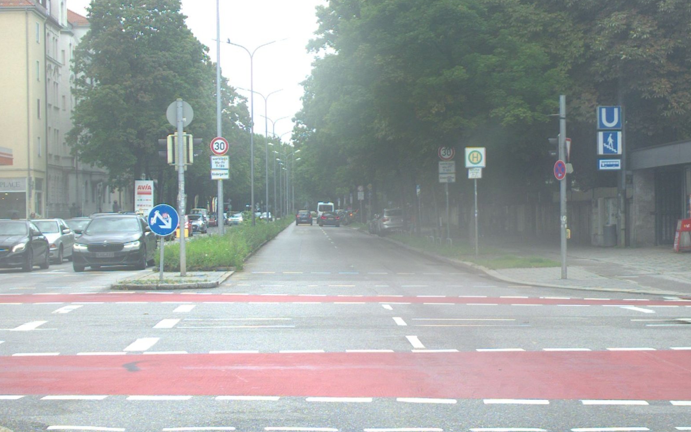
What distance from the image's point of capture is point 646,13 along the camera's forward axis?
46.2 meters

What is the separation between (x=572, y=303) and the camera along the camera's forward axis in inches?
967

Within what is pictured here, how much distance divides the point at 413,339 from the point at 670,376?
4.56 m

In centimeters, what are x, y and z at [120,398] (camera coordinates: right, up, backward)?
(-181, -146, -1214)

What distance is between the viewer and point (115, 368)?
14540mm

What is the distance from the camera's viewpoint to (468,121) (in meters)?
47.2

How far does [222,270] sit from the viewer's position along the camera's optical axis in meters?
35.3

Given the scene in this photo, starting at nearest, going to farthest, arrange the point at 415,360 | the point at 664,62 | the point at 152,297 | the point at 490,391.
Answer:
the point at 490,391
the point at 415,360
the point at 152,297
the point at 664,62

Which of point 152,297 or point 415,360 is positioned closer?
point 415,360

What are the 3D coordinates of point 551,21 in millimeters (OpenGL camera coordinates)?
(6568, 6157, -48533)

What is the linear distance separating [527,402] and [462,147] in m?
42.8

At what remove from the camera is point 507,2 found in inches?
1970

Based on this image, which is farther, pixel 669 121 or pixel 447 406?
pixel 669 121

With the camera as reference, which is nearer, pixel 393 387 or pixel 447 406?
pixel 447 406

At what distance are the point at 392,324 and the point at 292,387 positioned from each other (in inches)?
265

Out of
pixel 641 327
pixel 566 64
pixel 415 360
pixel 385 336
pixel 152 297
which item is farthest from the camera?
pixel 566 64

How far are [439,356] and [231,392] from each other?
3.41m

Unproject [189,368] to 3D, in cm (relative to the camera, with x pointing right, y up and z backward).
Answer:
(-148, -144, -1445)

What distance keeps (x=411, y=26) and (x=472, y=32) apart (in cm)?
635

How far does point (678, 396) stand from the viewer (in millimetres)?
12267

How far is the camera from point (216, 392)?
41.1 ft

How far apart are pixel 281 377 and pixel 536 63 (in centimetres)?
3360

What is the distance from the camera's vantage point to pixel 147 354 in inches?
625
